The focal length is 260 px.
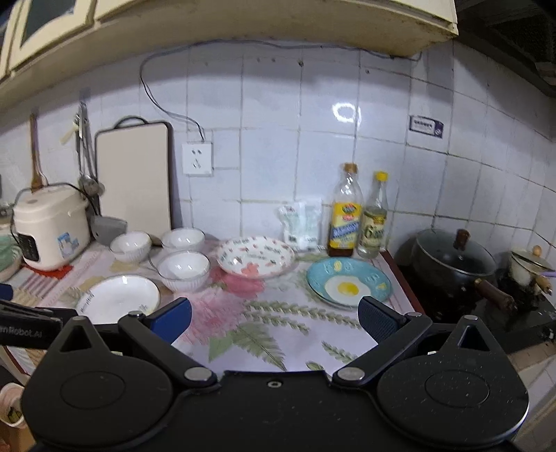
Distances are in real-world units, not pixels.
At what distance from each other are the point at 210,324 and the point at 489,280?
2.112 ft

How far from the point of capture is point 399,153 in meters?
0.633

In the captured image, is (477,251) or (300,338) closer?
(300,338)

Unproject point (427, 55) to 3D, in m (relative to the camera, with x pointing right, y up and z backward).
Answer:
(0.432, 0.523, -0.488)

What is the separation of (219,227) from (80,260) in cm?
45.8

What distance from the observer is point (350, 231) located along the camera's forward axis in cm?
68.1

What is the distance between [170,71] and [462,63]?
33.55 inches

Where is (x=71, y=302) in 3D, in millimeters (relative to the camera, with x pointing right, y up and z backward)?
(-491, -148, -473)

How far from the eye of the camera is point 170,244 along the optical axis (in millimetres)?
671

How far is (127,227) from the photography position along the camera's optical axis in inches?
28.10

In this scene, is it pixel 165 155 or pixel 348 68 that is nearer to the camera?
pixel 348 68

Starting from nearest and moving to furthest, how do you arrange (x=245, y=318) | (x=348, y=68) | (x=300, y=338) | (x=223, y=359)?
(x=223, y=359) < (x=300, y=338) < (x=245, y=318) < (x=348, y=68)

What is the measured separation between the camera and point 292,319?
1.636ft

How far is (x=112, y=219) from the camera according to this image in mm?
706

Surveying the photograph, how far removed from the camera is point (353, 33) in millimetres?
414

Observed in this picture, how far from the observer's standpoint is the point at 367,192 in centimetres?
69.0

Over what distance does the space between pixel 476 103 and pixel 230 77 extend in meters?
0.738

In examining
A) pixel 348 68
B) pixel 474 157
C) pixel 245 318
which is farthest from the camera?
pixel 474 157

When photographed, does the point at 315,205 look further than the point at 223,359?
Yes

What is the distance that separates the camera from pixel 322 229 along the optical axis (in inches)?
29.12

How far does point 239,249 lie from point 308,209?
0.714ft

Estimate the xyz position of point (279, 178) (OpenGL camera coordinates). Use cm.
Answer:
(1.5, 17.0, -69.1)

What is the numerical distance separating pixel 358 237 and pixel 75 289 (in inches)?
31.33
